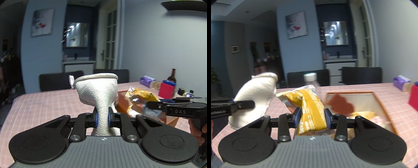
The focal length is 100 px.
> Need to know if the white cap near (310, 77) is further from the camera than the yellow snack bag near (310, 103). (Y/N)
Y.
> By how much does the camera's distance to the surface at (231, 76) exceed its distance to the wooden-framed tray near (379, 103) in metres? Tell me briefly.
Around 1.43 metres, I think.
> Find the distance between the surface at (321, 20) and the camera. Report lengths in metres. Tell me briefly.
Looks like 2.14 metres.
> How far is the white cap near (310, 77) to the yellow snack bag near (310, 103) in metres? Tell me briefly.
Around 0.18 metres, point to point.
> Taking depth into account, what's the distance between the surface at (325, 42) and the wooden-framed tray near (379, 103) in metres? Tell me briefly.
They're about 2.41 metres apart.
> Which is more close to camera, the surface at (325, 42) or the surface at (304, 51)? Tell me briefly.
The surface at (304, 51) is the nearer one.
